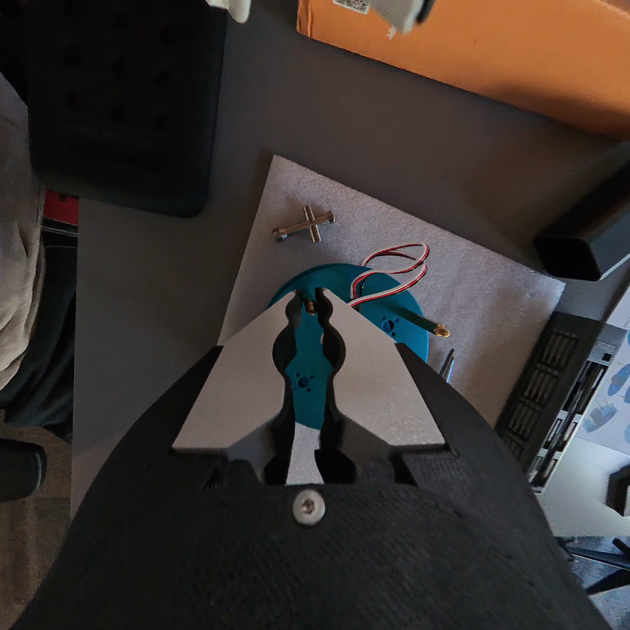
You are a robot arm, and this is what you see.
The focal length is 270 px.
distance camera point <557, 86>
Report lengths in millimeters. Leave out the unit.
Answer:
183
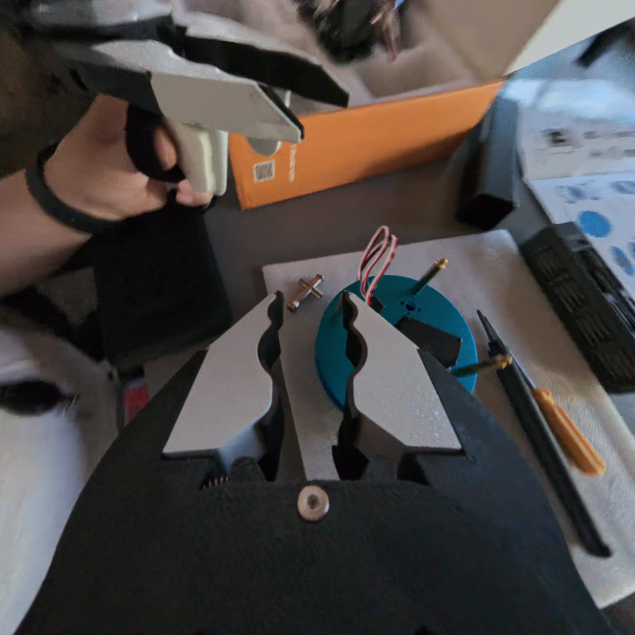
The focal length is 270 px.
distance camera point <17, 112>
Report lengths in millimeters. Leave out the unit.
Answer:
1243
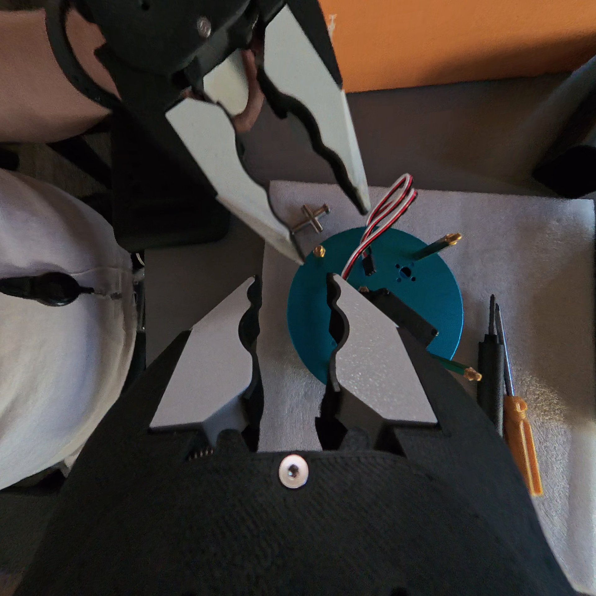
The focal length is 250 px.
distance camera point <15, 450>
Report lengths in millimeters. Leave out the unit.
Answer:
229
